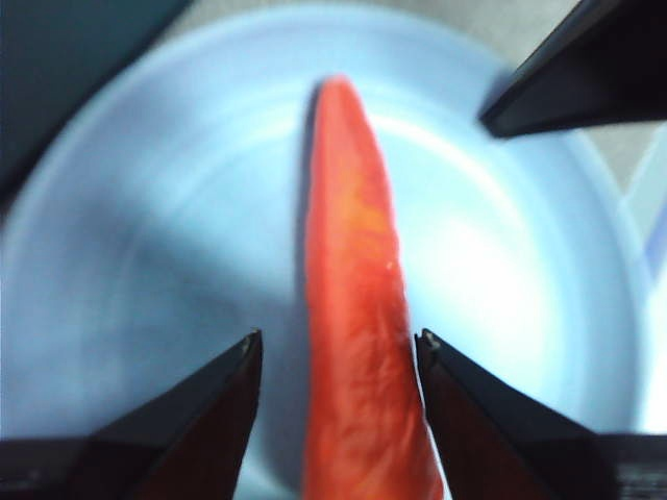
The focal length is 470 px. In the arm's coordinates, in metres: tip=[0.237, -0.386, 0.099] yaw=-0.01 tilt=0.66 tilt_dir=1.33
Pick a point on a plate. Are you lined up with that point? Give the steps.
Plate: pixel (126, 240)
Going straight down, the gripper lands at: (335, 349)
Gap right in the image: about -0.064 m
Gap up in the image: about 0.034 m
Image right, in the arm's axes = (cos(yaw), sin(yaw)) = (cos(-0.01), sin(-0.01)) = (1.000, -0.010)
Image up, in the arm's axes = (-sin(yaw), cos(yaw)) = (0.010, 1.000)
Move = gap right * image right + gap up * image up = -0.064 * (1.000, -0.010) + 0.034 * (0.010, 1.000) = (-0.064, 0.035) m
Goal = tip + move = (0.237, -0.386) + (-0.064, 0.035) = (0.173, -0.351) m
Length of the move = sqrt((-0.064)^2 + 0.035^2) = 0.073 m
Lined up (within 0.02 m)? 0.073 >= 0.02, so no
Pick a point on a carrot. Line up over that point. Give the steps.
Carrot: pixel (354, 261)
Going straight down, the gripper lands at: (335, 349)
Gap right in the image: about 0.008 m
Gap up in the image: about 0.028 m
Image right, in the arm's axes = (cos(yaw), sin(yaw)) = (cos(-0.01), sin(-0.01)) = (1.000, -0.010)
Image up, in the arm's axes = (-sin(yaw), cos(yaw)) = (0.010, 1.000)
Move = gap right * image right + gap up * image up = 0.008 * (1.000, -0.010) + 0.028 * (0.010, 1.000) = (0.008, 0.028) m
Goal = tip + move = (0.237, -0.386) + (0.008, 0.028) = (0.245, -0.358) m
Length of the move = sqrt(0.008^2 + 0.028^2) = 0.029 m
Lined up already (within 0.02 m)? 0.029 >= 0.02, so no
